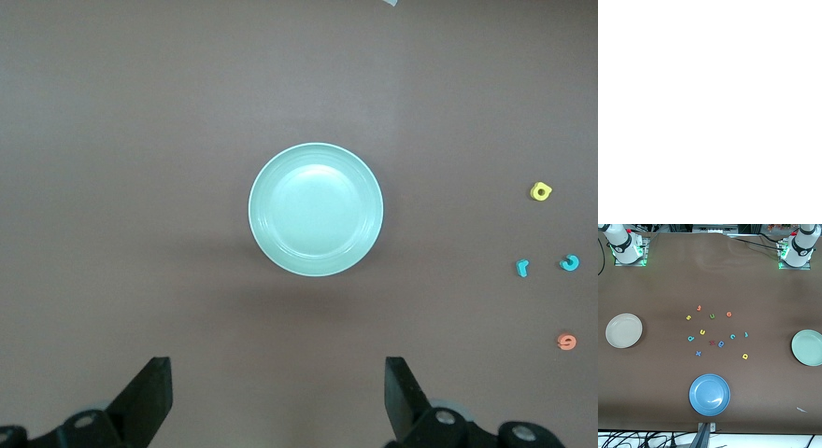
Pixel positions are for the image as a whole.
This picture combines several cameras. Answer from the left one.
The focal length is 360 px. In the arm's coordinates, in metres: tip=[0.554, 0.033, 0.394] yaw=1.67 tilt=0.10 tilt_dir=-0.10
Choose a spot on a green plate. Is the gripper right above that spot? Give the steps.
Green plate: at (316, 210)
Spot straight below the gripper: (300, 222)
Gap right in the picture ≈ 0.025 m
Gap up in the picture ≈ 0.019 m
Picture right, in the arm's axes = (cos(yaw), sin(yaw)) = (cos(1.67), sin(1.67)) = (-0.099, 0.995)
Picture up, in the arm's axes = (-sin(yaw), cos(yaw)) = (-0.995, -0.099)
Move = gap right * picture right + gap up * picture up = 0.025 * (-0.099, 0.995) + 0.019 * (-0.995, -0.099) = (-0.021, 0.023) m
Target = tip + move = (0.554, 0.033) + (-0.021, 0.023) = (0.533, 0.056) m
Distance to move = sqrt((-0.021)^2 + 0.023^2) = 0.031 m
Lined up (within 0.02 m)? 0.031 >= 0.02, so no
